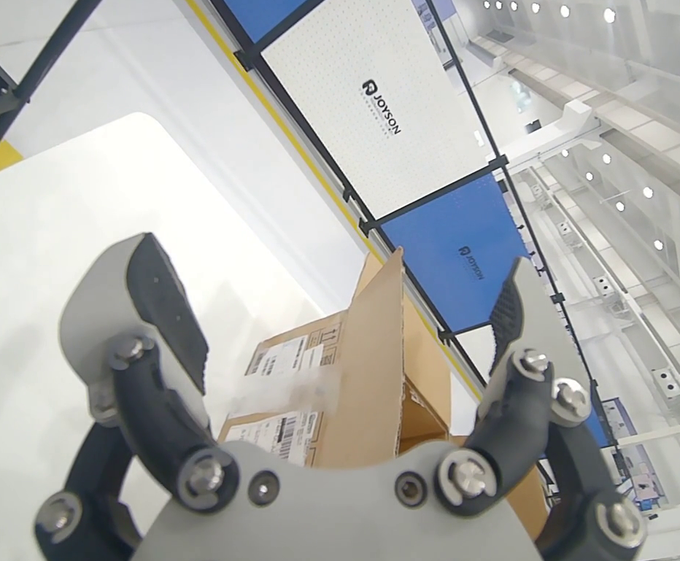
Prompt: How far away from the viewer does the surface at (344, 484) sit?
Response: I'd estimate 6.3 cm.

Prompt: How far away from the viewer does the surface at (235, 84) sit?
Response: I'd estimate 199.3 cm.

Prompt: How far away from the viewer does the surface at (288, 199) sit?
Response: I'd estimate 208.6 cm.

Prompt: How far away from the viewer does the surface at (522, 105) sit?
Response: I'd estimate 515.4 cm.

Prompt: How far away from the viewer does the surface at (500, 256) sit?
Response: I'd estimate 302.0 cm.

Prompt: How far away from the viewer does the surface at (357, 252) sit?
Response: I'd estimate 267.3 cm.

